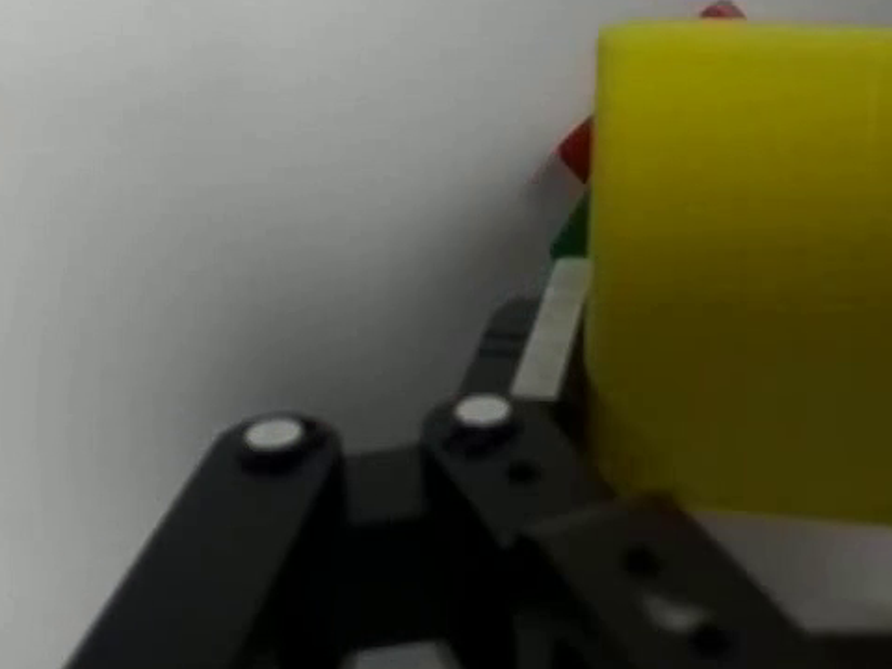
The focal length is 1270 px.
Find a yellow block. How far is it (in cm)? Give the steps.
Pixel: (844, 171)
Edge pixels: (824, 517), (859, 29)
Apparent span = √((859 - 824)² + (517 - 29)²) = 489 px
True span ≈ 5.3 cm
Depth = focal length × true span / apparent span = 1270 × 5.3 / 489 = 13.8 cm
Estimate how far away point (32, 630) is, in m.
0.401
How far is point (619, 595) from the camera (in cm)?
9.0
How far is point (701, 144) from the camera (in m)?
0.138
